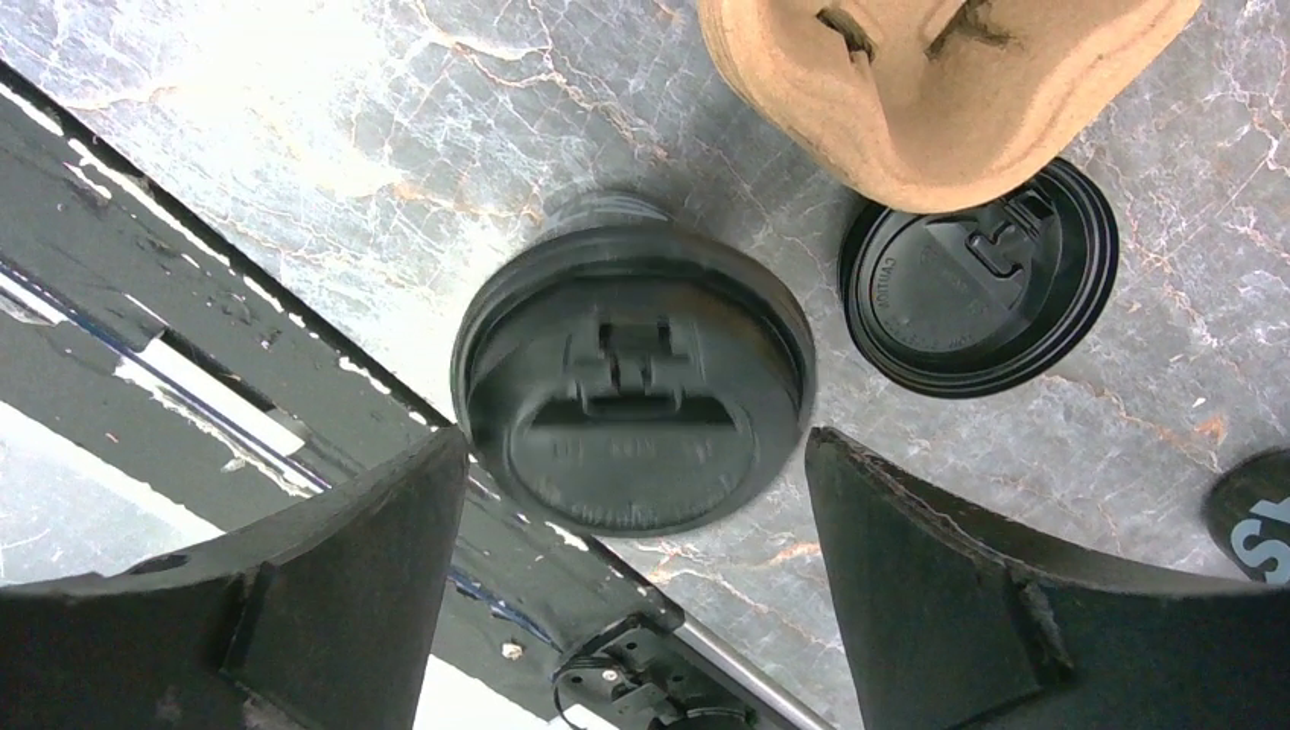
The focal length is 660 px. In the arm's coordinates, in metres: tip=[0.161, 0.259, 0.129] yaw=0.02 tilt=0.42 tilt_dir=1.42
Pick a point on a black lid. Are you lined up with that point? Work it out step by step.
Black lid: pixel (974, 285)
Spot straight below the gripper: (634, 441)
Gap right in the image ≈ 0.134 m
Gap up in the image ≈ -0.001 m
Image right, in the arm's axes = (cos(yaw), sin(yaw)) = (cos(0.02), sin(0.02)) = (1.000, 0.020)
Image up, in the arm's axes = (-sin(yaw), cos(yaw)) = (-0.020, 1.000)
Move = gap right × image right + gap up × image up = 0.134 × (1.000, 0.020) + (-0.001) × (-0.020, 1.000) = (0.134, 0.002) m
Goal = tip + move = (0.161, 0.259) + (0.134, 0.002) = (0.295, 0.261) m
Distance to move = √(0.134² + 0.002²) = 0.134 m
Lined up (within 0.02 m)? 0.134 ≥ 0.02, so no
